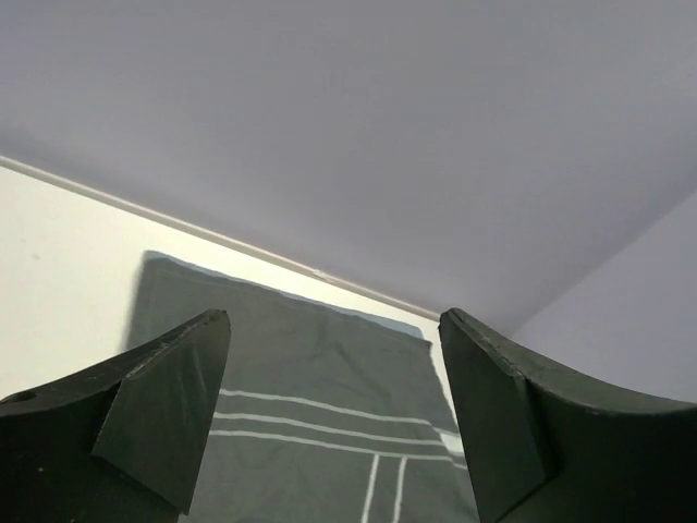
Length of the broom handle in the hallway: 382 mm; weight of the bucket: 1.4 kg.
**Question:** I need to know which is nearer the camera, the spot at pixel (638,461) or the spot at pixel (361,205).
**Answer:** the spot at pixel (638,461)

**Question:** Order the spot at pixel (2,296) and the spot at pixel (396,366) by distance to the camera: which is closest?
**Answer:** the spot at pixel (2,296)

**Question:** Checking: how far is the point seen at (326,381) from my camera right now? I need it in cm.
**Answer:** 61.1 cm

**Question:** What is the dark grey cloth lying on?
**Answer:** The dark grey cloth is lying on a white surface.

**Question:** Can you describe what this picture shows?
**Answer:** Two dark gripper jaws frame a dark grey cloth with pale stripes, lying on a white surface beside a plain greyish-lavender wall.

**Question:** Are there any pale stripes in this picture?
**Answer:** Yes, there are.

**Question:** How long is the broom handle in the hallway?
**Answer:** The broom handle in the hallway is 382 mm long.

**Question:** Along the viewing direction, how far away is the spot at pixel (373,330)? I need it in cm.
**Answer:** 76.4 cm

